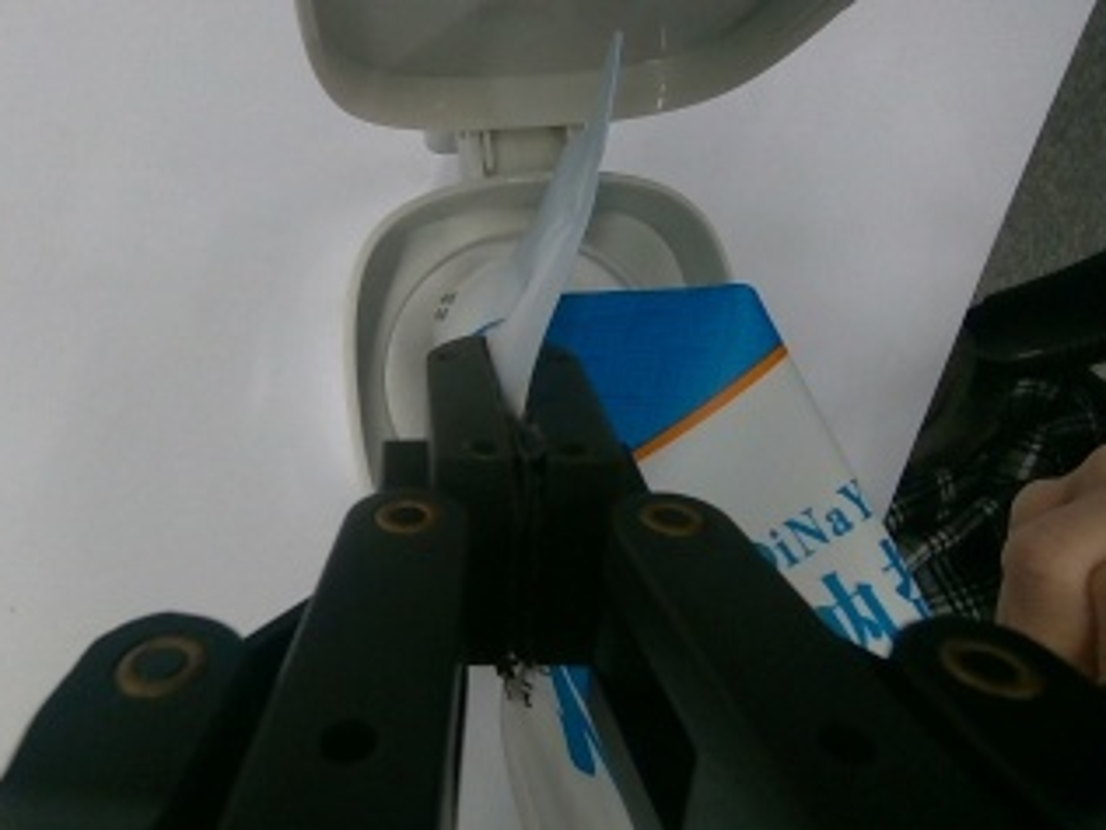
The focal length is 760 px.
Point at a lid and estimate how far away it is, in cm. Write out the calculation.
Pixel: (432, 64)
Edges: (313, 64), (771, 64)
Size in pixels = 771 - 313 = 458 px
Physical size ≈ 7.2 cm
Depth = focal length * physical size / size in pixels = 760 * 7.2 / 458 = 11.9 cm
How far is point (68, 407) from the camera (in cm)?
23.1
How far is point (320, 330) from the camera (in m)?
0.237
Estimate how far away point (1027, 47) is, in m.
0.255
